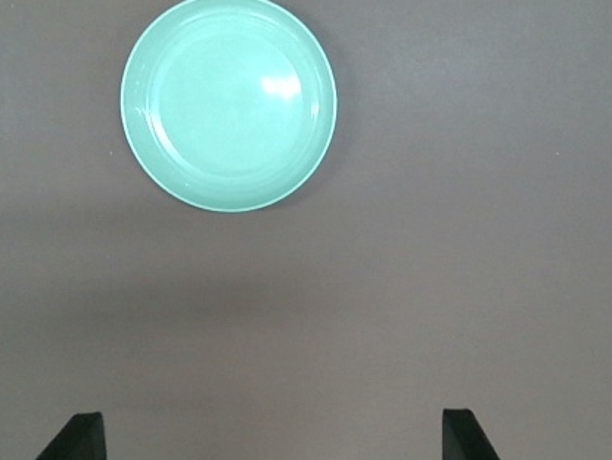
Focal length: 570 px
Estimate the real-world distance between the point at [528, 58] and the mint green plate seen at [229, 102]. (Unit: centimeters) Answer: Approx. 28.5 cm.
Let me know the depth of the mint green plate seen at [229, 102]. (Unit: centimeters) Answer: Approx. 53.8 cm.
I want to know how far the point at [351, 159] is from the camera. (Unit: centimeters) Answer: Approx. 54.9 cm.
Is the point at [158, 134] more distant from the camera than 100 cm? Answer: No.
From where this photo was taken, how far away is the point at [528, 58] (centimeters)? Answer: Approx. 52.8 cm.
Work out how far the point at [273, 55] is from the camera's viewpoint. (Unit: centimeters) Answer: Approx. 52.9 cm.
